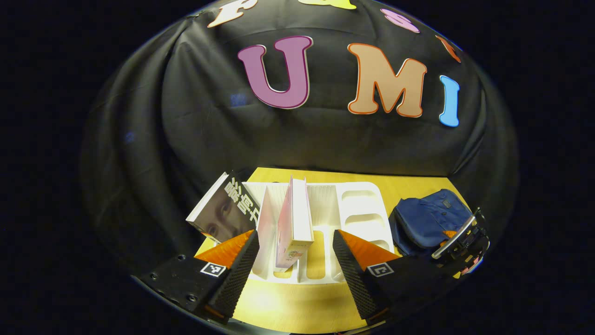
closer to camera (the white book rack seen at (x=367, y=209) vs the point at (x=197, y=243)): the white book rack seen at (x=367, y=209)
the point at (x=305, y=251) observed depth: 18.5 cm
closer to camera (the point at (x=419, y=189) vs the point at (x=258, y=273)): the point at (x=258, y=273)
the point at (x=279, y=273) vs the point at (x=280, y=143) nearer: the point at (x=279, y=273)
